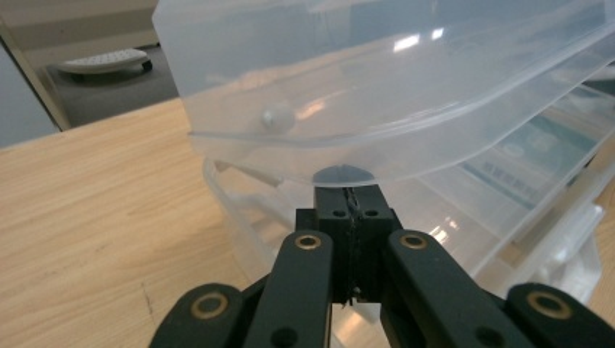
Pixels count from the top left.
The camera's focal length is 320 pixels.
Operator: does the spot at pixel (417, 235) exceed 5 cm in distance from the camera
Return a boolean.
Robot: True
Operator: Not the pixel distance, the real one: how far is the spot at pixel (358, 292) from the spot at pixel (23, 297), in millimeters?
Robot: ~290 mm
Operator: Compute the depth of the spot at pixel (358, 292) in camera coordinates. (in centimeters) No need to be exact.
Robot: ~9 cm
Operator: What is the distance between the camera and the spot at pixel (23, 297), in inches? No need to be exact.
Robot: ~10 in
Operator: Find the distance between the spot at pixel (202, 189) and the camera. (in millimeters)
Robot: ~332 mm
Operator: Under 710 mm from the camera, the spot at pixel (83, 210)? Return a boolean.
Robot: True
